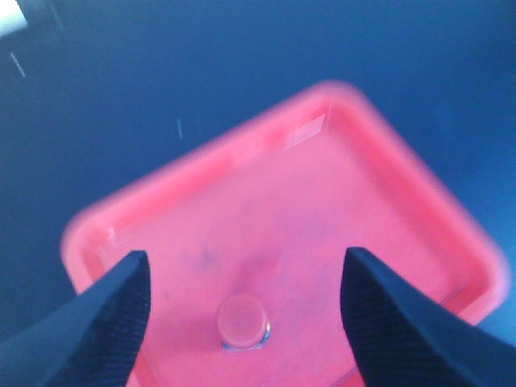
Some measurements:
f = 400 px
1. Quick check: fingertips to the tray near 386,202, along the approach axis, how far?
282 mm
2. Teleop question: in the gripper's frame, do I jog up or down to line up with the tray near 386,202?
down
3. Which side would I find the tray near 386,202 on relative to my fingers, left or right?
right
